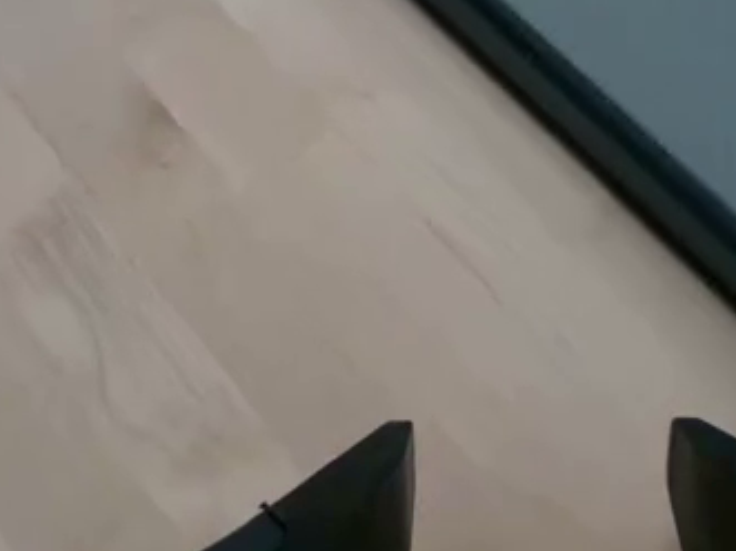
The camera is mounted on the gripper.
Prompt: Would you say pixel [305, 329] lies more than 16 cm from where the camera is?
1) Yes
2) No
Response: 1

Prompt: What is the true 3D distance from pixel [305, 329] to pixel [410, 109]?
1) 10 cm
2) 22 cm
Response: 1

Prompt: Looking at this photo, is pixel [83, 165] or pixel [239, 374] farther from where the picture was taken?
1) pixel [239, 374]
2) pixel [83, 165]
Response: 2

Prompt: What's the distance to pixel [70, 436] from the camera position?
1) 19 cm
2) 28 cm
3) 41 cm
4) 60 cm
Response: 2

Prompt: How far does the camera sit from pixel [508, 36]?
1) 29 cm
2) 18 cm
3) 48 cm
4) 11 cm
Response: 1

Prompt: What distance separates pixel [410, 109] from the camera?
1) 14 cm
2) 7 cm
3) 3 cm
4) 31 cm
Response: 4

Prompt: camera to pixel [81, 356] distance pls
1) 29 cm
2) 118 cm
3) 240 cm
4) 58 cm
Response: 1

